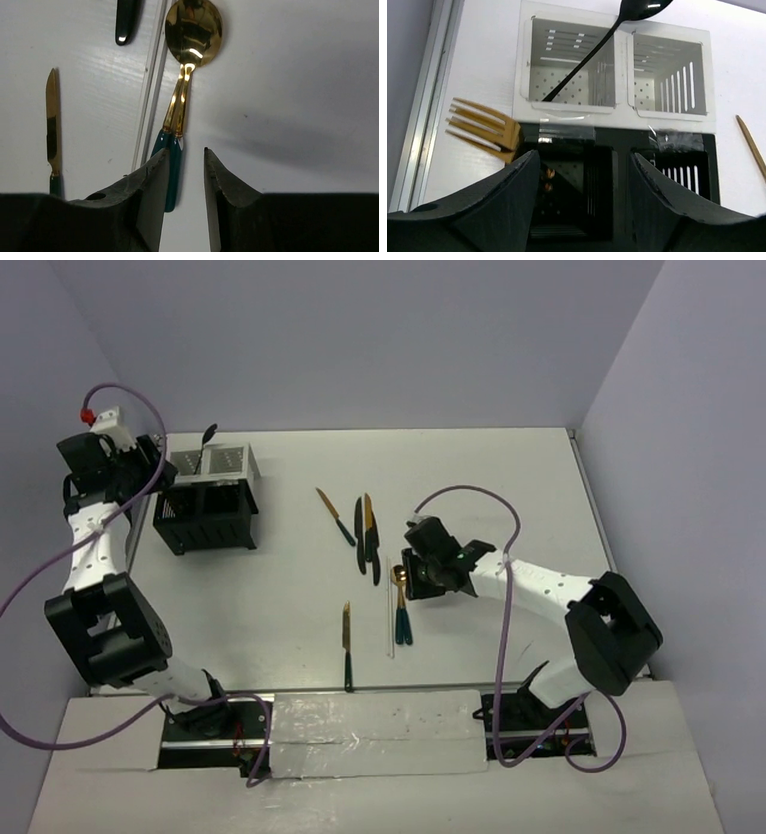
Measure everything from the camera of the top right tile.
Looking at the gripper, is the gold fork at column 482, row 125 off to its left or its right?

left

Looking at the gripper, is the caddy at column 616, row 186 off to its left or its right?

right

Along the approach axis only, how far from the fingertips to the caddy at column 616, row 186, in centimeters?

2.3 centimeters

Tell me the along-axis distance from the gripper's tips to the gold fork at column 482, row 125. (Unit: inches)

1.5 inches

